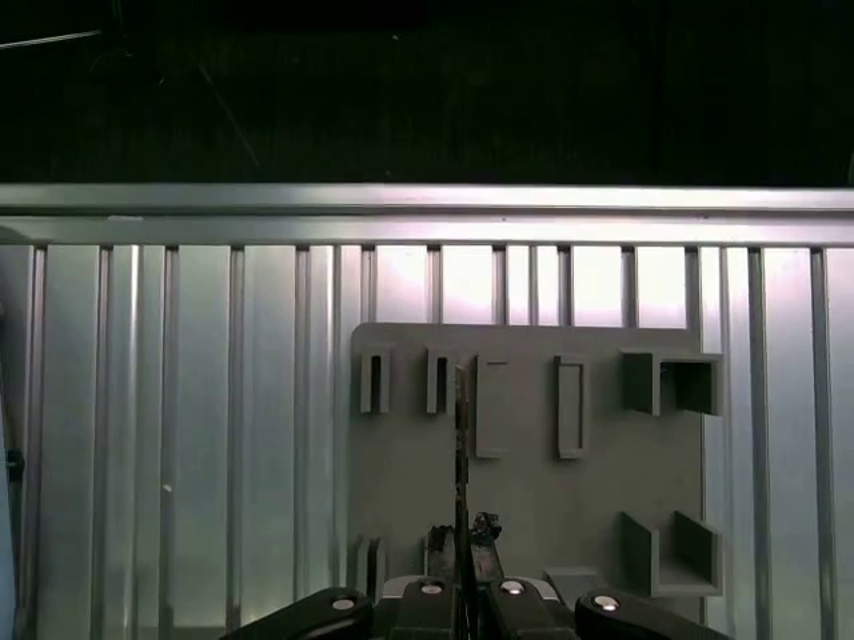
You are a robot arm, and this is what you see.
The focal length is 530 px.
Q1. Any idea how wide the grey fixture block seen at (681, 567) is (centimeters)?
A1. Close to 5.1cm.

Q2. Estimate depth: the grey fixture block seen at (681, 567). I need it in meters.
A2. It's roughly 0.292m from the lens.

